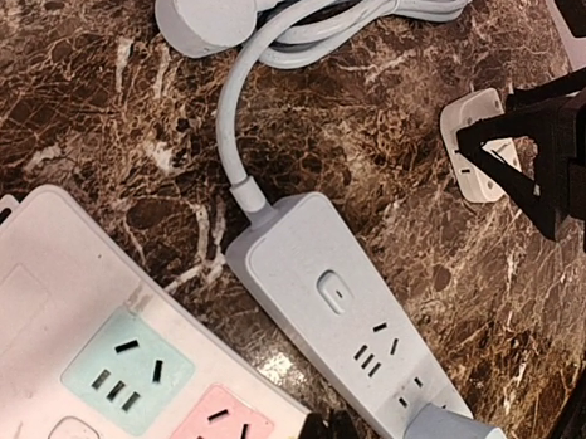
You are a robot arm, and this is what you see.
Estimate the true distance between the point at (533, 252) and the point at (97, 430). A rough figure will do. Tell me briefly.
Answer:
Roughly 309 mm in a straight line.
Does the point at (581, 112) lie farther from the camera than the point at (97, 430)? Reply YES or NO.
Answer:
YES
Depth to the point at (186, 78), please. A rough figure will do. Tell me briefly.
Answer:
168 mm, roughly.
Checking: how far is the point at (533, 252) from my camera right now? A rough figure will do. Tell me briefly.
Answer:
I'd say 298 mm.
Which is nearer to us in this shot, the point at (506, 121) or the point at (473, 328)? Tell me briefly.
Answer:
The point at (506, 121), by the look of it.
